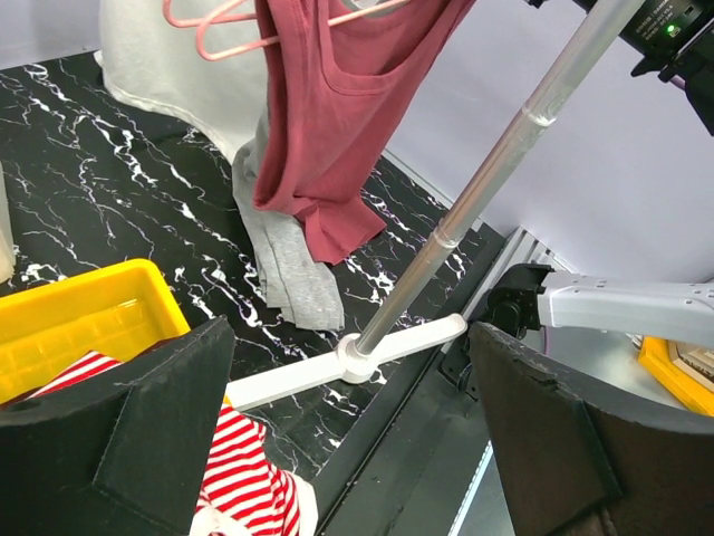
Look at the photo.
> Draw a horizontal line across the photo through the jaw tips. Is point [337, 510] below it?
yes
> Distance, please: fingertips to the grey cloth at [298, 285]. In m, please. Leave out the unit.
0.440
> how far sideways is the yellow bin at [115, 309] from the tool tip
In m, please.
0.273 to the left
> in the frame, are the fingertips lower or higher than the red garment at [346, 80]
lower
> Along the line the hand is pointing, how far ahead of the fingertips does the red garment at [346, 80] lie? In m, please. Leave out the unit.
0.321
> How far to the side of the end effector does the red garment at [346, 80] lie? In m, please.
0.012 to the left
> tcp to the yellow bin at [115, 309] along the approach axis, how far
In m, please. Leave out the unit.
0.199
